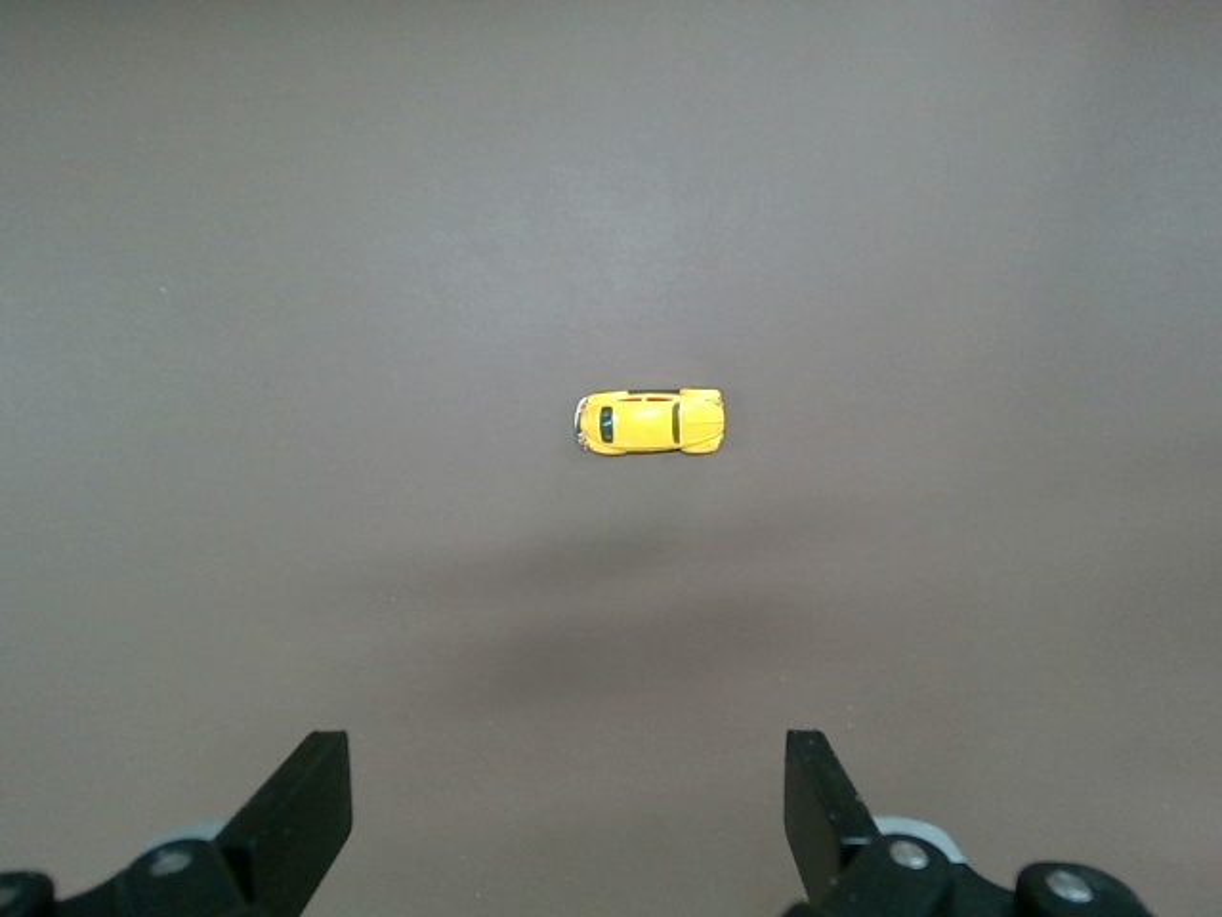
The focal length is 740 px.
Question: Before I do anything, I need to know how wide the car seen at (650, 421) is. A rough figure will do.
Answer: The car seen at (650, 421): about 4 cm.

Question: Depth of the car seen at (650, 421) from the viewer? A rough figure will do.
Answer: Roughly 53 cm.

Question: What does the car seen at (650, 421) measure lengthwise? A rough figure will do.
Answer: Best guess, 11 cm.

